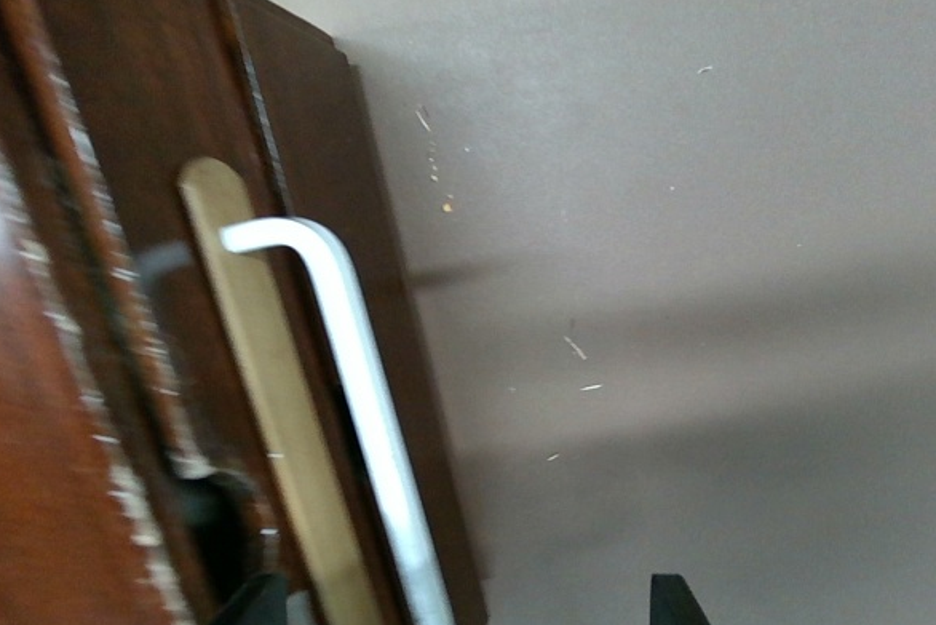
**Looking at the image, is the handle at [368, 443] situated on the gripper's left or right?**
left

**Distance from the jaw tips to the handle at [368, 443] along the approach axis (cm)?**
~3.1 centimeters

